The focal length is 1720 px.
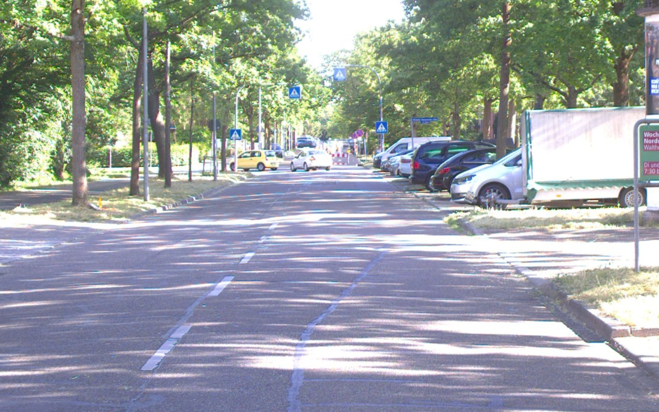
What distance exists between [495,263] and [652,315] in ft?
29.1

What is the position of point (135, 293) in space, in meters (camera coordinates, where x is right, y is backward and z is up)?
(-2.12, -18.80, -0.95)

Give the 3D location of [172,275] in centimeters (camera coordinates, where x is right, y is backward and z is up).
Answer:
(-192, -2114, -85)

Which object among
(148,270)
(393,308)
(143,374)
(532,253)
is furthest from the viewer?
(532,253)

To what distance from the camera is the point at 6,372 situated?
12266 mm

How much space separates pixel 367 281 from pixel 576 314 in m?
3.97

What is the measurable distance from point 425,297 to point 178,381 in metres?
6.65

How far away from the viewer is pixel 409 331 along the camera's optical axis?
14.6 m

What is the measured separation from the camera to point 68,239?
3119cm

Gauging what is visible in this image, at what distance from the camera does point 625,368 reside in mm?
12541

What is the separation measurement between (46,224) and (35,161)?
117 ft

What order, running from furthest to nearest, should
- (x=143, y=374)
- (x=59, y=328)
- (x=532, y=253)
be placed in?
(x=532, y=253) → (x=59, y=328) → (x=143, y=374)

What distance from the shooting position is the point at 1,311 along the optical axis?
17458 millimetres

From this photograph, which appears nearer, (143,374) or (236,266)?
(143,374)

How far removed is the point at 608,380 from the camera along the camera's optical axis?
1182cm

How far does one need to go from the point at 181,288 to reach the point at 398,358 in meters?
6.83

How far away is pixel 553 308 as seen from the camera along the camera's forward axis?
55.9 feet

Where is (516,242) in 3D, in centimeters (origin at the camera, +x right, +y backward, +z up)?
(299, -2740, -59)

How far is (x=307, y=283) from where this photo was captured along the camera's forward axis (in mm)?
19603

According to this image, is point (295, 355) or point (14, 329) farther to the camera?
point (14, 329)

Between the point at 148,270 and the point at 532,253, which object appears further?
the point at 532,253

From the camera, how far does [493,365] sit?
12608 millimetres

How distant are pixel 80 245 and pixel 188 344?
53.5ft
